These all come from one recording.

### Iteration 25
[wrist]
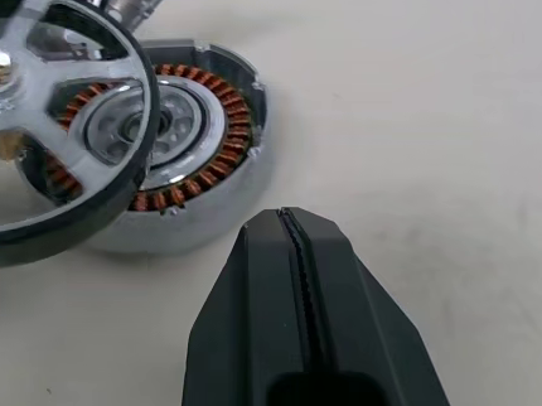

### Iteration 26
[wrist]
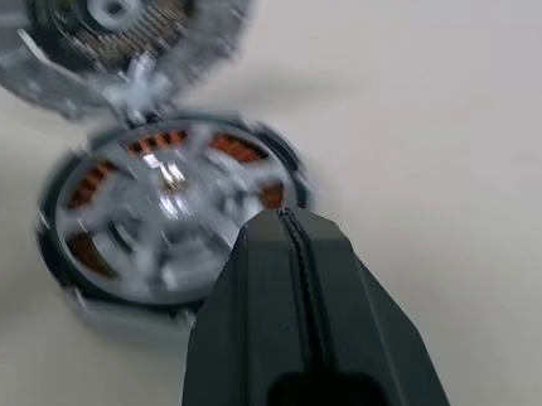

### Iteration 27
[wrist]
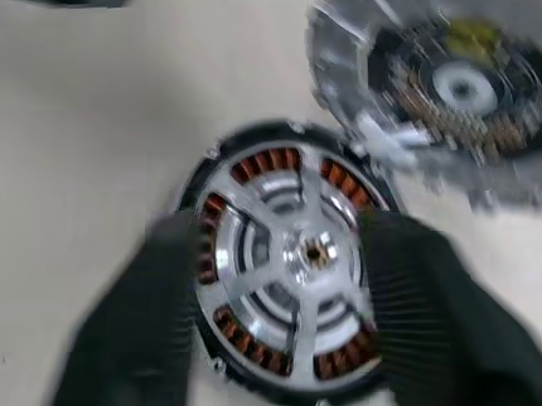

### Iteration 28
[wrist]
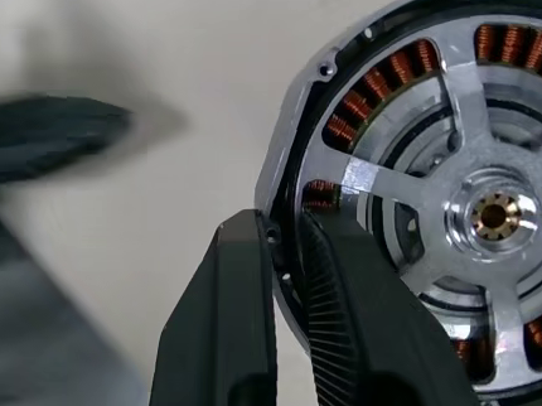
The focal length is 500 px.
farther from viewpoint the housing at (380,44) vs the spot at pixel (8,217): spot at pixel (8,217)
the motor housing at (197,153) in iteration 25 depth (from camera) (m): 0.172
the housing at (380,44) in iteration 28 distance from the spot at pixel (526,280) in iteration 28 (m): 0.052
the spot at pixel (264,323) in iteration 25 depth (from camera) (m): 0.064
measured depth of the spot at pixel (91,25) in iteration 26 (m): 0.163
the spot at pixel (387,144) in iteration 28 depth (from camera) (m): 0.097
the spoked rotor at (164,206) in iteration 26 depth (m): 0.161
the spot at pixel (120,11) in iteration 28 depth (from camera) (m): 0.210
